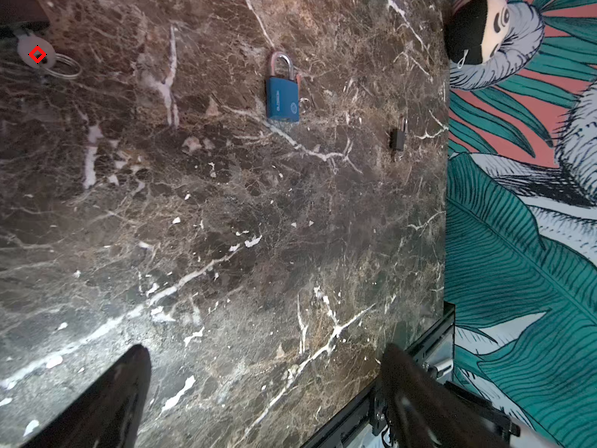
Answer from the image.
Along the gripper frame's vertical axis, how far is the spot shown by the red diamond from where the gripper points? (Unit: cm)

9.7 cm up relative to the gripper axis.

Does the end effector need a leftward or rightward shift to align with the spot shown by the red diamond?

Left, that's it.

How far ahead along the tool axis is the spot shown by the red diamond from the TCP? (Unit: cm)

11.1 cm along the approach axis.

